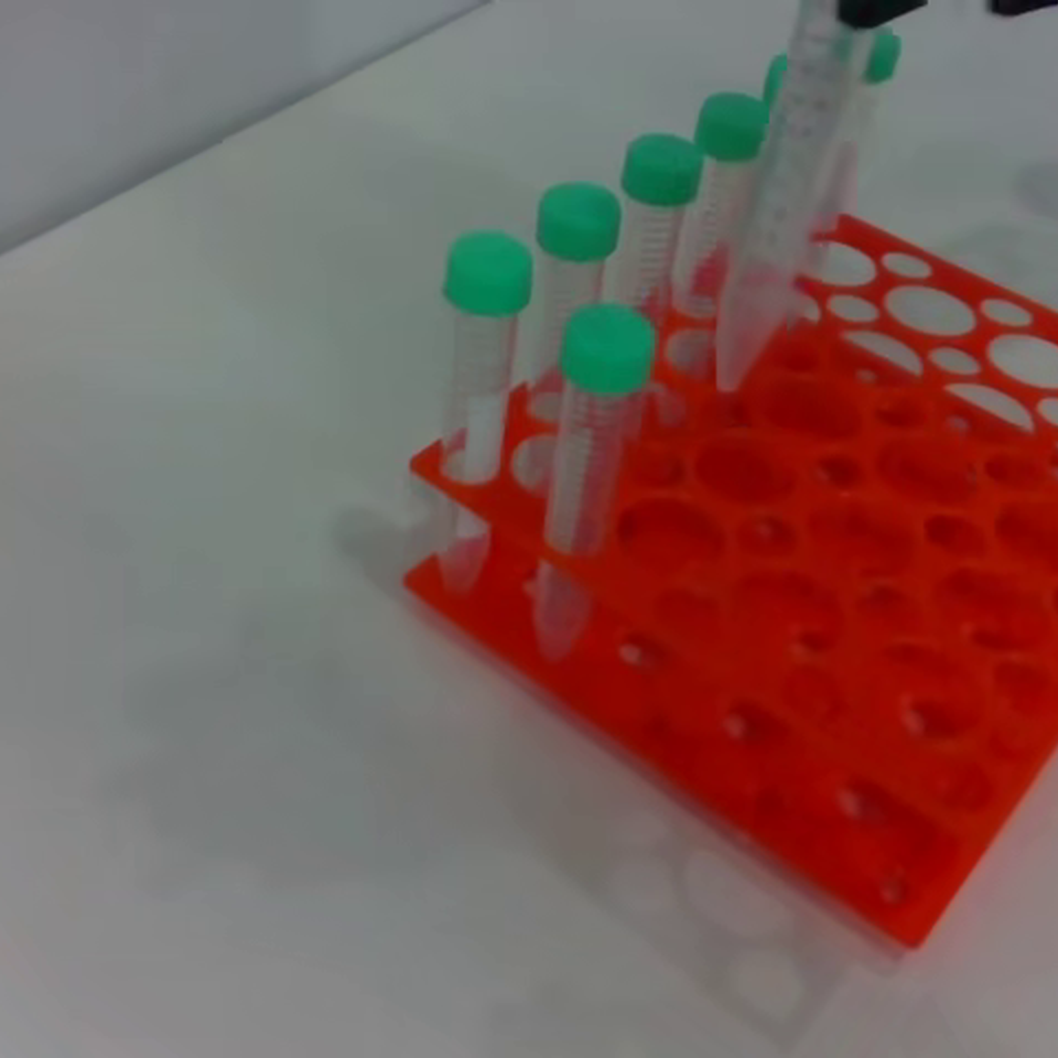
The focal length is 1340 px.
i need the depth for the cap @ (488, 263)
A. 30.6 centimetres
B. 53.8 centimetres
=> A
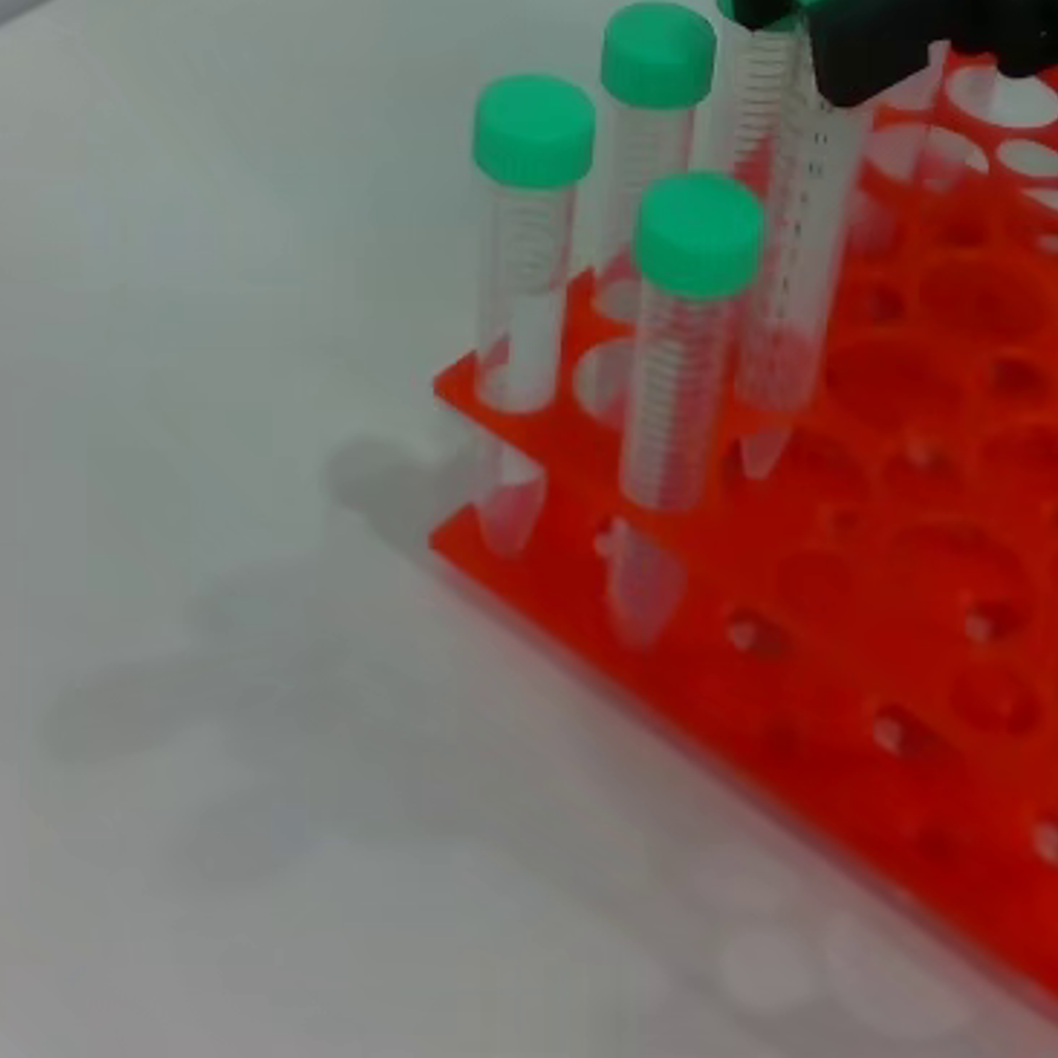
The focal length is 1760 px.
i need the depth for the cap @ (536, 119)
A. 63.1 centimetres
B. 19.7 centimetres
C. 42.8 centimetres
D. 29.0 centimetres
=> D
